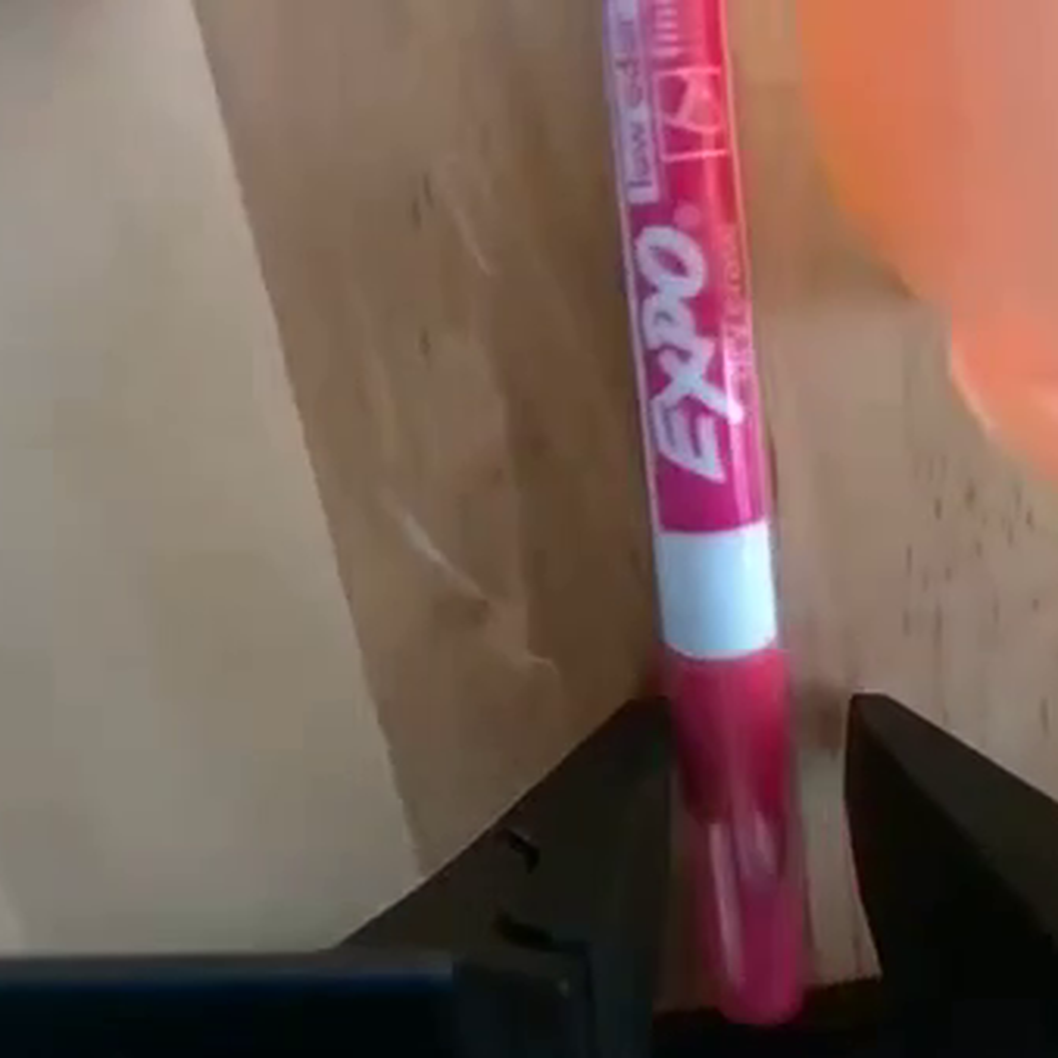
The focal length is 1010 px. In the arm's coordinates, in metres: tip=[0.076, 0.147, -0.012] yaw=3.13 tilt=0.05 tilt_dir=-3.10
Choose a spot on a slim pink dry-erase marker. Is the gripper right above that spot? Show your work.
Slim pink dry-erase marker: pixel (759, 981)
Spot straight below the gripper: (771, 732)
Error right in the picture ≈ -0.002 m
Error up in the picture ≈ -0.022 m
Picture right, in the arm's axes = (cos(yaw), sin(yaw)) = (cos(3.13), sin(3.13)) = (-1.000, 0.012)
Picture up, in the arm's axes = (-sin(yaw), cos(yaw)) = (-0.012, -1.000)
Move = error right × picture right + error up × picture up = -0.002 × (-1.000, 0.012) + (-0.022) × (-0.012, -1.000) = (0.002, 0.022) m
Target = tip + move = (0.076, 0.147) + (0.002, 0.022) = (0.078, 0.169) m
Length of the move = √(0.002² + 0.022²) = 0.022 m
Lined up (within 0.02 m)? 0.022 ≥ 0.02, so no
